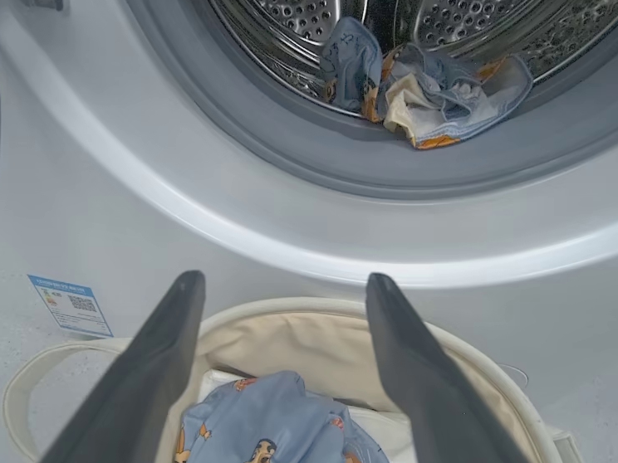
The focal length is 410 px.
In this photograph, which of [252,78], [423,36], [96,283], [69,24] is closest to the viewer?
[69,24]

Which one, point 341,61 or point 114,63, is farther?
point 341,61

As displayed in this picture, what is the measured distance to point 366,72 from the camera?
0.309 metres

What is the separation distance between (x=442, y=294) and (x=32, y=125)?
323 millimetres

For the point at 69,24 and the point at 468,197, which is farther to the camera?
the point at 468,197

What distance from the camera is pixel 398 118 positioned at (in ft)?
1.007

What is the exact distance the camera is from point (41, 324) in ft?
1.610

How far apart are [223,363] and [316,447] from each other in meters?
0.122

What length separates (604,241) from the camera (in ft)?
0.951

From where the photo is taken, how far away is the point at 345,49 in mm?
319

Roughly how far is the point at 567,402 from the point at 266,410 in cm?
46.2

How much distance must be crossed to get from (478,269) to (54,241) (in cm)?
36.0

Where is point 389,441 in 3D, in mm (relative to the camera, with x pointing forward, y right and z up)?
(404, 80, -210)

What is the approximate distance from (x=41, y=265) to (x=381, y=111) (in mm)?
345

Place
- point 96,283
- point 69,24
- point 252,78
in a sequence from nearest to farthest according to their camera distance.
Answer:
1. point 69,24
2. point 252,78
3. point 96,283

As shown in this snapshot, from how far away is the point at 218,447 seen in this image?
285mm

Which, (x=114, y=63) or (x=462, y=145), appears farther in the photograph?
(x=462, y=145)

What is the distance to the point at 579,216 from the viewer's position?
0.947 feet

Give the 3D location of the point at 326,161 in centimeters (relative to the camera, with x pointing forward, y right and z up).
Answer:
(29.3, 1.1, 5.0)

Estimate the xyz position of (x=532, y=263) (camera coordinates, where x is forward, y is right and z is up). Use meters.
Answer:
(0.313, 0.169, -0.025)

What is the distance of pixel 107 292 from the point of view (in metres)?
0.403

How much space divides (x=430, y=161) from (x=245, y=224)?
14.9 cm

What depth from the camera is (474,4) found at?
49.5 cm
